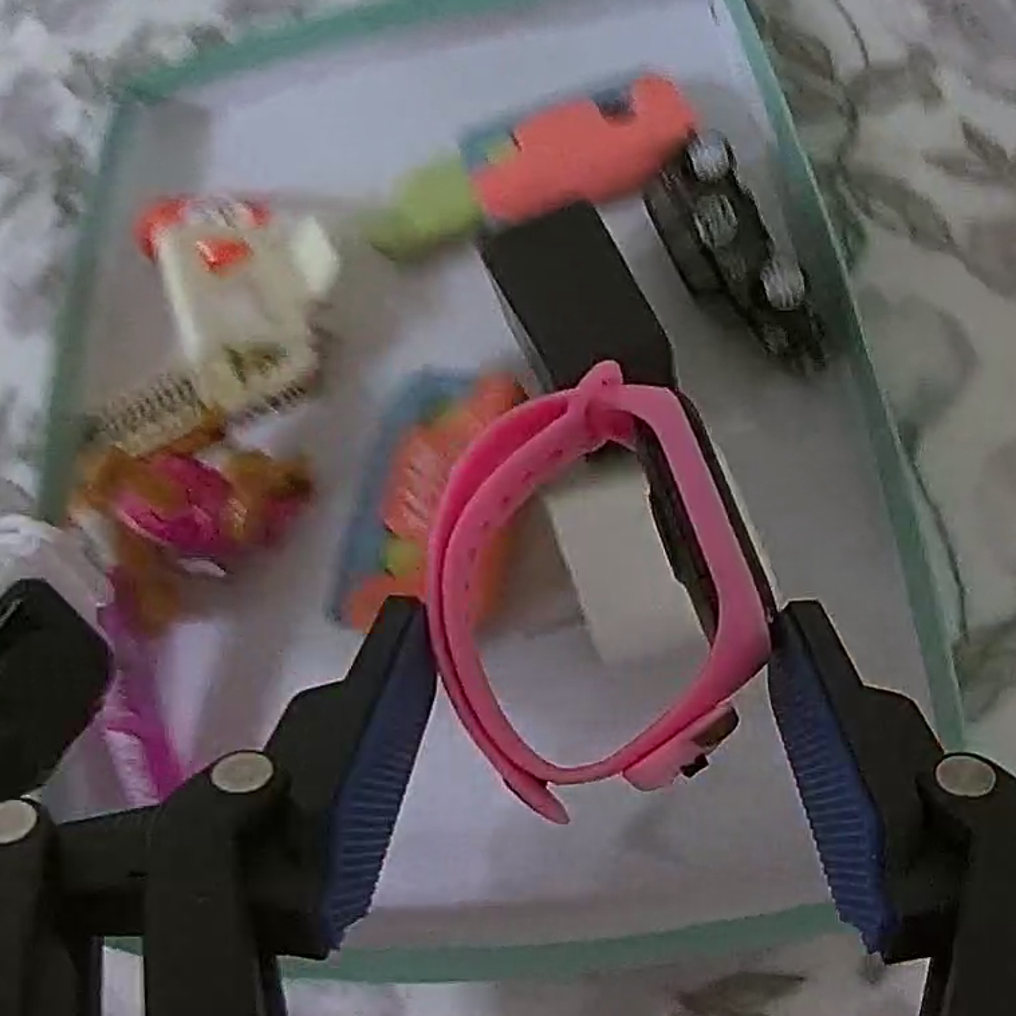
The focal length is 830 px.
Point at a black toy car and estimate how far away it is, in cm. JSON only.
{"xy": [700, 207], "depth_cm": 21.3}
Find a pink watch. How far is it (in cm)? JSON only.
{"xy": [551, 430], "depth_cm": 12.7}
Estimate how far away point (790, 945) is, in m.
0.166
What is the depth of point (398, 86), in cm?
28.2
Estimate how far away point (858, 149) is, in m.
0.254
